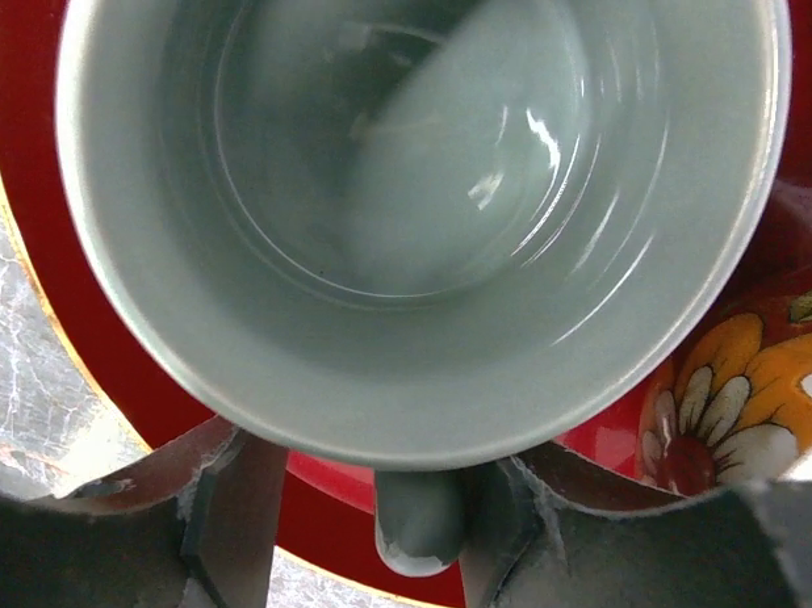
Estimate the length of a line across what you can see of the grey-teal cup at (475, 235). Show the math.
Physical size: about 9.1 cm
Opposite edges: (80, 235), (749, 235)
Size in pixels = 749 - 80 = 669 px
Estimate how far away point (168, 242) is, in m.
0.08
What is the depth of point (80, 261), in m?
0.15
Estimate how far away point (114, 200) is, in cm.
7.7
